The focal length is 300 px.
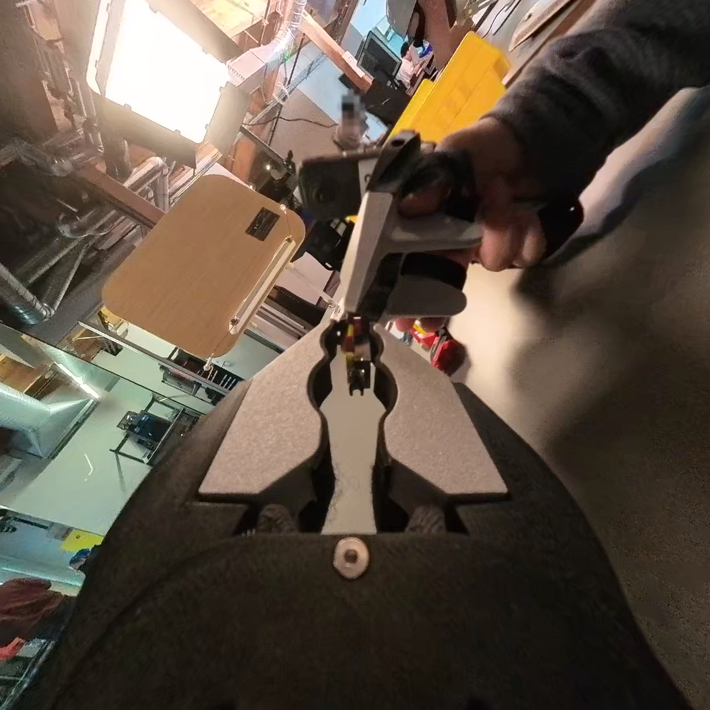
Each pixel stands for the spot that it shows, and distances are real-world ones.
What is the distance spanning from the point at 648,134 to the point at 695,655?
0.860ft

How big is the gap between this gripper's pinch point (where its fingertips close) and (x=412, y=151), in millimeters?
102

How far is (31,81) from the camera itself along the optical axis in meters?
2.10

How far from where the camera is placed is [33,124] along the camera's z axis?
7.416 ft

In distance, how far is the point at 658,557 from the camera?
92 mm

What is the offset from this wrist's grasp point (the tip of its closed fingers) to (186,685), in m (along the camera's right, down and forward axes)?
(-0.022, 0.057, -0.114)

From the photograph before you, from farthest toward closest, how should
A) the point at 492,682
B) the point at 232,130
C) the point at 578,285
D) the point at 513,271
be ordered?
the point at 232,130, the point at 513,271, the point at 578,285, the point at 492,682

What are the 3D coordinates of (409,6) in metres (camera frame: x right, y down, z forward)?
(0.237, -1.507, 1.288)

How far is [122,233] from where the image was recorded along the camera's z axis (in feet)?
12.05

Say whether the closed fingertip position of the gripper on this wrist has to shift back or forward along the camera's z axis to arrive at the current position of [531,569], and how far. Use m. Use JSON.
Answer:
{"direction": "back", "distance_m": 0.102}

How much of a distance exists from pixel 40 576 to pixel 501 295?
24.808 ft

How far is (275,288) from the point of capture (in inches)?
120.23

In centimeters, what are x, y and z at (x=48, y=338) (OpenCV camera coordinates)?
(-315.4, -17.0, 307.0)

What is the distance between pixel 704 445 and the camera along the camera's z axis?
9.7cm

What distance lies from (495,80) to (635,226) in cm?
42.0

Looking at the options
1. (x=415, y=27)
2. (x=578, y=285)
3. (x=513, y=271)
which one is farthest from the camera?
(x=415, y=27)

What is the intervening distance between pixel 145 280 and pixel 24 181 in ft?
11.14

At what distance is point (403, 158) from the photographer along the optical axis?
15.8cm

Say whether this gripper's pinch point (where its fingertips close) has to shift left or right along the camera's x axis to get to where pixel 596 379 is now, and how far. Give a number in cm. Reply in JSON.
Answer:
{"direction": "right", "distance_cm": 10.9}

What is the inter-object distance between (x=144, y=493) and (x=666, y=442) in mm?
159

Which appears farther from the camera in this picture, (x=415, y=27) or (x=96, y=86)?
(x=415, y=27)

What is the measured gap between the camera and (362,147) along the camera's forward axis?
2.88 m

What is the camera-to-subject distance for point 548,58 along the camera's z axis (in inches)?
6.48

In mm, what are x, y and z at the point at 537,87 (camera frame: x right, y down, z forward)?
(101, -148, 165)

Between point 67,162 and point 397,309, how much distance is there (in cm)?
344.2

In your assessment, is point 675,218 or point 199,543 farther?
point 675,218
